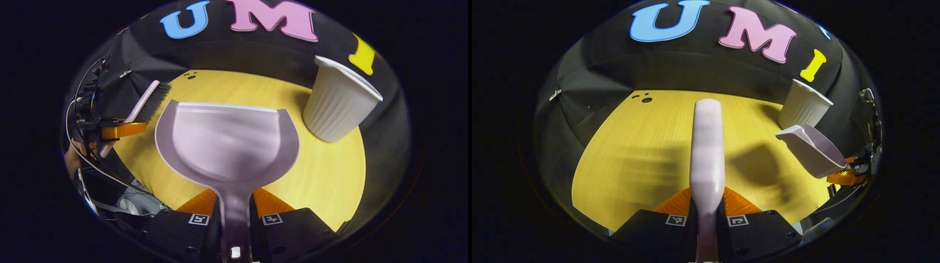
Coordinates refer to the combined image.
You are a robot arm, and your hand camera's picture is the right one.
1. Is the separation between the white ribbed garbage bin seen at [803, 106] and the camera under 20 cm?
no
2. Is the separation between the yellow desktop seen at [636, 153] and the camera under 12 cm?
no
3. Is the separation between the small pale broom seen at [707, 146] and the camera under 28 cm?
yes
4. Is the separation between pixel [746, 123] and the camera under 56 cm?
yes
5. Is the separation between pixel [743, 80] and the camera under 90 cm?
yes
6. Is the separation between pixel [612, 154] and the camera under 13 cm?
no
